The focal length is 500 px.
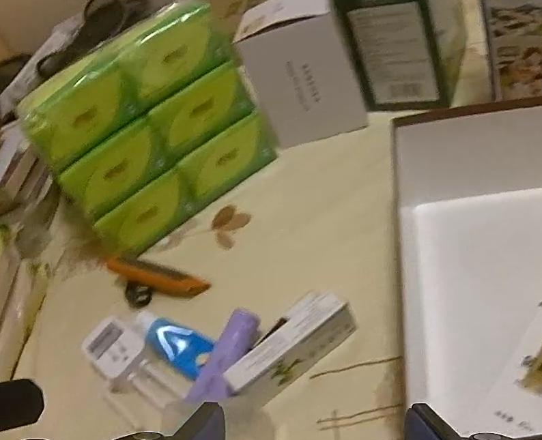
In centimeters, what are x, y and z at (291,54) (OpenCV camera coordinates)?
(2.3, -21.8, 64.6)

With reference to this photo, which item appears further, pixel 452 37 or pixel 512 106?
pixel 452 37

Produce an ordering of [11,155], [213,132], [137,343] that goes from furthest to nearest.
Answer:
[11,155] → [213,132] → [137,343]

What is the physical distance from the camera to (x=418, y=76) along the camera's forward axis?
66.4 cm

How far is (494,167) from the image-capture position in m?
0.501

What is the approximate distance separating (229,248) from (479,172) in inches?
11.97

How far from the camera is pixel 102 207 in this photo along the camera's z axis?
24.68 inches

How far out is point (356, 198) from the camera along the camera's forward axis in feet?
1.973

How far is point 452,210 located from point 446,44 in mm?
278

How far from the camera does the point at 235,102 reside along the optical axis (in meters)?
0.661

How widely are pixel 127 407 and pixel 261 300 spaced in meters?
0.182

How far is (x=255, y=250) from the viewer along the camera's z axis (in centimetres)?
59.8

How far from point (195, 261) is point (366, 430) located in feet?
1.046

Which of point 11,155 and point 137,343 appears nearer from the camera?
point 137,343

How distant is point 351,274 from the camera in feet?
1.697

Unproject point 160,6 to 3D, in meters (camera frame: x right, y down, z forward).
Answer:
(-0.308, -0.594, 1.304)

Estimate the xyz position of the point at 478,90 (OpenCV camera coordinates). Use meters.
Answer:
(0.299, -0.199, 0.692)

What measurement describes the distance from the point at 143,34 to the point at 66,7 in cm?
94.3

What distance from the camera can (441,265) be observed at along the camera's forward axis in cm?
47.9

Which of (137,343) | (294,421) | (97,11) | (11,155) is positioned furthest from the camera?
(97,11)

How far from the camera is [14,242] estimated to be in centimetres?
76.4

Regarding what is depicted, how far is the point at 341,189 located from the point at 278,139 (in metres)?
0.152

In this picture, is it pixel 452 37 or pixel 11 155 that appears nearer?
pixel 452 37
